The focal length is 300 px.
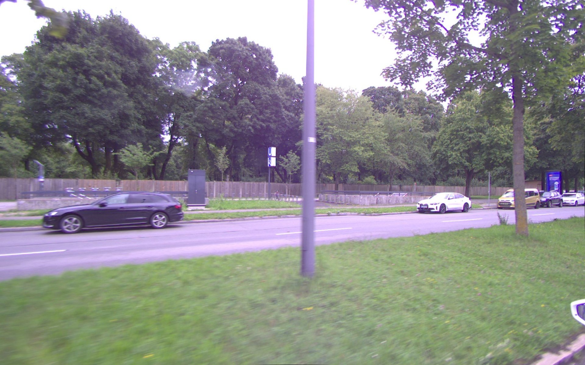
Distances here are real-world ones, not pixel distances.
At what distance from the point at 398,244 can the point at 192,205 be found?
47.0 ft

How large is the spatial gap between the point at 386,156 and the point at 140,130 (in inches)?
1077

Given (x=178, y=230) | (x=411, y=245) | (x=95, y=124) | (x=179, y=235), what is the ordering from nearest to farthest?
(x=411, y=245) < (x=179, y=235) < (x=178, y=230) < (x=95, y=124)

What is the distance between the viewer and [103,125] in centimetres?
2850

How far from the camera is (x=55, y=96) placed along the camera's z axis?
26025mm

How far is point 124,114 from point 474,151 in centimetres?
4472

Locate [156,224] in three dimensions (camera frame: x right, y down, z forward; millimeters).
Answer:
(-5456, 1517, 11840)

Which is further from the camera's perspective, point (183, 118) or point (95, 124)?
point (183, 118)

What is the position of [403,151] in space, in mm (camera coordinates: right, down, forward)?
(13092, -3858, 36098)

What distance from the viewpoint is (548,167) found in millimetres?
38119

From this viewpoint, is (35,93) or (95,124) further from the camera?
(35,93)

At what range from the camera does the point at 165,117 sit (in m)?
40.9

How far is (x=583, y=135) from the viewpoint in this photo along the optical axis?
447 inches

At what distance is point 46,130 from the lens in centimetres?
2895

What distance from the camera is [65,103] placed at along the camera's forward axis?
87.2 ft

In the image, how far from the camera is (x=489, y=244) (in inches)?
261

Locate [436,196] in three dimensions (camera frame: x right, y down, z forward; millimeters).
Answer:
(10247, 822, 21628)

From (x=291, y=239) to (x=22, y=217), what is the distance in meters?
11.4

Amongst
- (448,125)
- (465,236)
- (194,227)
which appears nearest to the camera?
(465,236)

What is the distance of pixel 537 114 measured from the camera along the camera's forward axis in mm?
12180

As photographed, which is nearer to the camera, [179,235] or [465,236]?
[465,236]

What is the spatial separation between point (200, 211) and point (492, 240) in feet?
42.0

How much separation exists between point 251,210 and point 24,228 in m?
9.56
